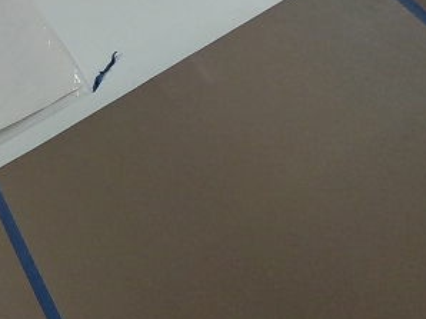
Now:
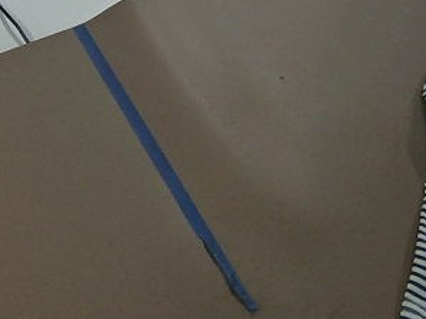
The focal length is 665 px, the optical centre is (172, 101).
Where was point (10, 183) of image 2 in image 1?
[342, 79]
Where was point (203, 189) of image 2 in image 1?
out of view
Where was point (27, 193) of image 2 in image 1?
[358, 84]
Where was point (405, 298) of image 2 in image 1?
out of view
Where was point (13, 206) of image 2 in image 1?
[350, 95]
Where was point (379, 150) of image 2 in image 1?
out of view
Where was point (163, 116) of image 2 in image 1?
out of view
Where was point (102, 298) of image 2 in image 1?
out of view
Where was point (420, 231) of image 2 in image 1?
out of view
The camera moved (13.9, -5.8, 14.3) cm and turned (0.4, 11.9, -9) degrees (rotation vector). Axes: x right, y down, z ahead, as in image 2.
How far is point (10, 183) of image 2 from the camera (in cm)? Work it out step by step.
Same point in image 1: (342, 79)
Lens distortion: small
Without the rotation = (342, 79) rotated by (-0.4, -11.9, 9) degrees = (202, 100)
Disparity in x = 202 - 10 = 192 px
Pixels from centre = 202 - 172 = 30 px
Depth = (focal length × move right - pixels from centre × move ahead) / disparity = (665 × 13.9 - 30 × 14.3) / 192 = (9243.5 - 429) / 192 = 8814.5 / 192 = 45.9 cm
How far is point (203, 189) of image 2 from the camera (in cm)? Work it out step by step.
Same point in image 1: out of view, so can't triangulate
Depth ≈ 47.0 cm
